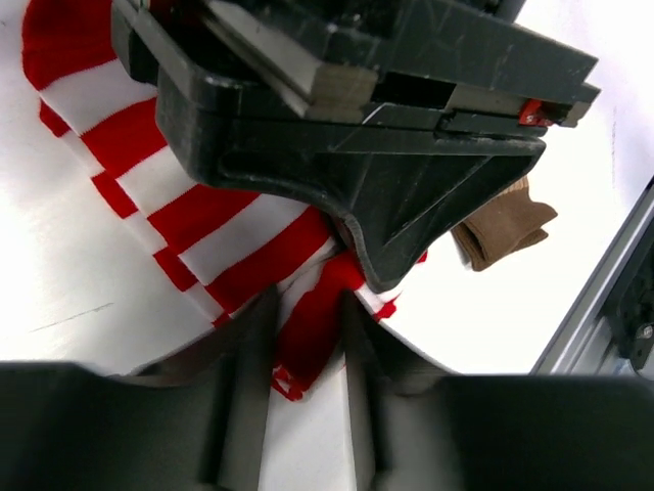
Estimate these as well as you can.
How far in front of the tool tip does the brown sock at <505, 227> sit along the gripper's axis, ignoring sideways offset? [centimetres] Roughly 6.8 cm
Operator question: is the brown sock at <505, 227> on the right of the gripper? Yes
